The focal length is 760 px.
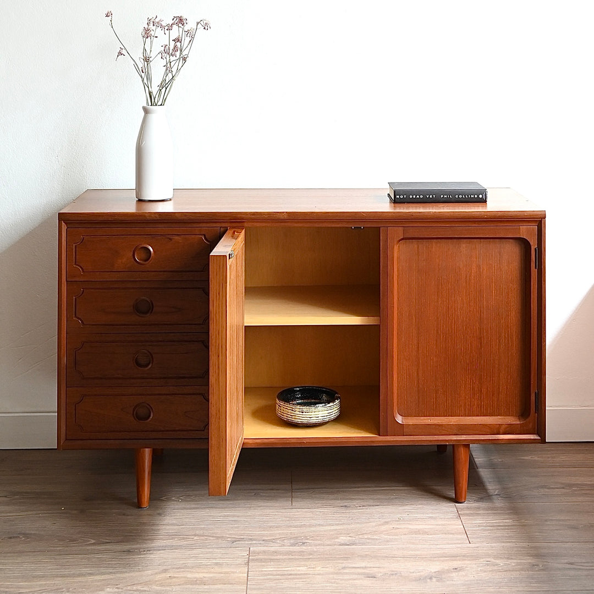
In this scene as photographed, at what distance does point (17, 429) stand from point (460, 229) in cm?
146

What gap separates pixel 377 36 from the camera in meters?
2.21

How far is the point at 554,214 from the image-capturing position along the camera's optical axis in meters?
2.30

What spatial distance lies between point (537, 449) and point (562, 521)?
48cm

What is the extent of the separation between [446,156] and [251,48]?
0.65m

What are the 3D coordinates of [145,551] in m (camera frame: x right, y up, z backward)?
(-0.35, -0.58, -1.74)

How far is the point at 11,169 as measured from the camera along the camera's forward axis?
224 centimetres

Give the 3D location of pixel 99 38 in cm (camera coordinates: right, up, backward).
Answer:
(-57, 74, -218)

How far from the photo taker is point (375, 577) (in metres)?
1.63

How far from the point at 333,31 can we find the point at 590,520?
149cm

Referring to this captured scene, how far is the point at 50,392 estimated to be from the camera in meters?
2.33

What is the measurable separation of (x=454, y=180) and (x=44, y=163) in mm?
1212

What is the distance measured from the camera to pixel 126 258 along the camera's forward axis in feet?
5.93

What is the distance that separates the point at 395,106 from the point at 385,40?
19cm

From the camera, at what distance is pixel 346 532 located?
5.96 feet

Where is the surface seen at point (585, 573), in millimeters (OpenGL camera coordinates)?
(618, -592, -1634)

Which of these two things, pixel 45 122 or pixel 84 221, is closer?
pixel 84 221

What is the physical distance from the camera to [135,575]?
5.39ft

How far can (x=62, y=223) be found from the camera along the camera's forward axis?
1.79m

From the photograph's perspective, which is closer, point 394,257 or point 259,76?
point 394,257
